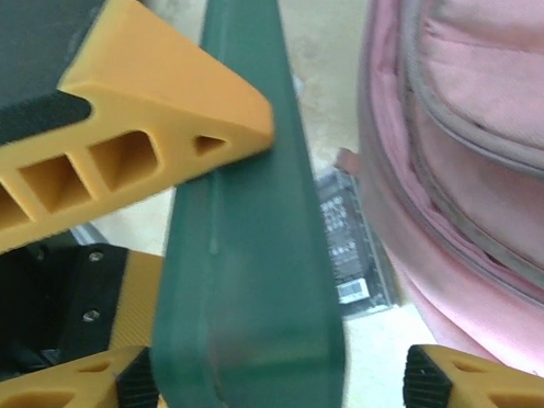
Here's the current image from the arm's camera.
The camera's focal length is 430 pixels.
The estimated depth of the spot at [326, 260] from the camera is 65 mm.
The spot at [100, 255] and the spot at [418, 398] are 118 mm apart.
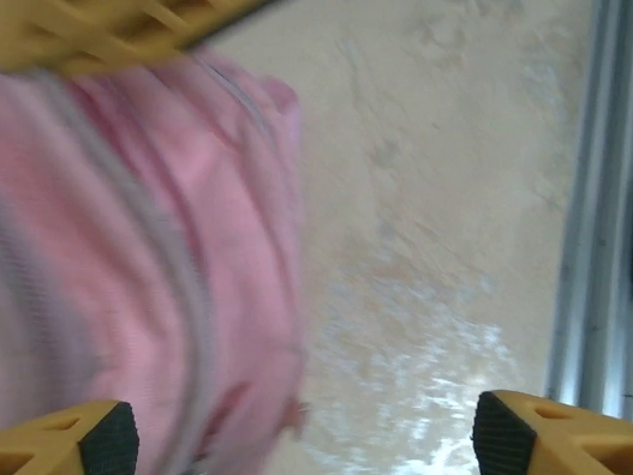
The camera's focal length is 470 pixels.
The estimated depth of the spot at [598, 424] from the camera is 75 mm.
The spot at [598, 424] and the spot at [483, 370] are 188 mm apart.
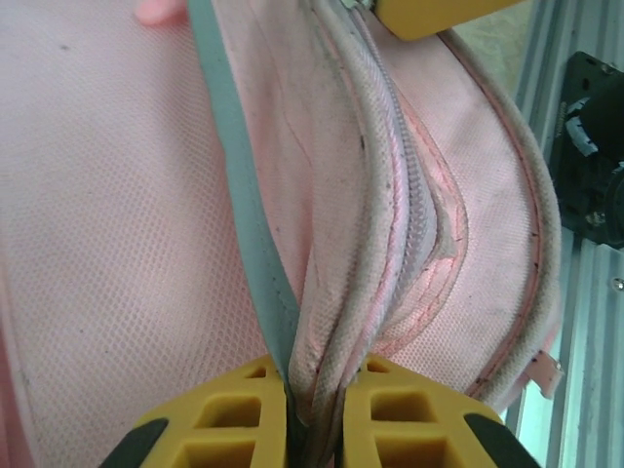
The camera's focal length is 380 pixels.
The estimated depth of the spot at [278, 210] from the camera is 104 mm.
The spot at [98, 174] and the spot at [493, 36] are 386 mm apart.
